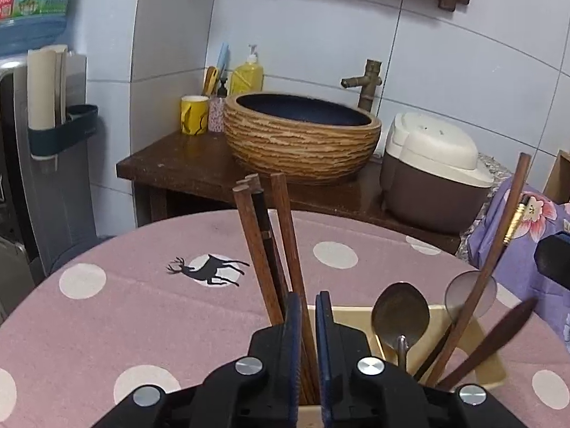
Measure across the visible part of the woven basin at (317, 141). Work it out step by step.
Real size ≈ 33.4 cm
Opposite edges: (224, 127), (373, 151)
Size in the image = √((373 − 224)² + (151 − 127)²) = 151 px
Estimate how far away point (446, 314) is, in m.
0.209
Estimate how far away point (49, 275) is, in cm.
67.0
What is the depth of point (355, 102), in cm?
98.7
